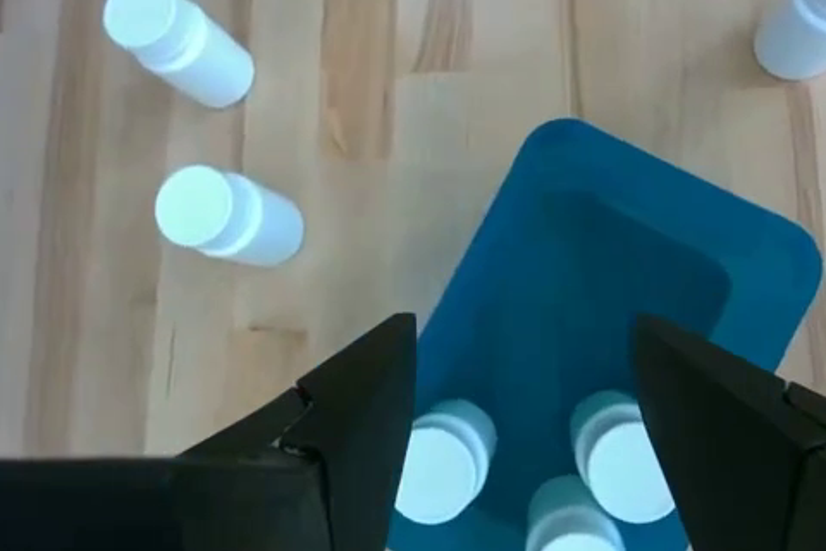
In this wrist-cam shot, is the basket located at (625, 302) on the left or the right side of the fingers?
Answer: Right
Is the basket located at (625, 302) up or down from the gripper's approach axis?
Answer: Down
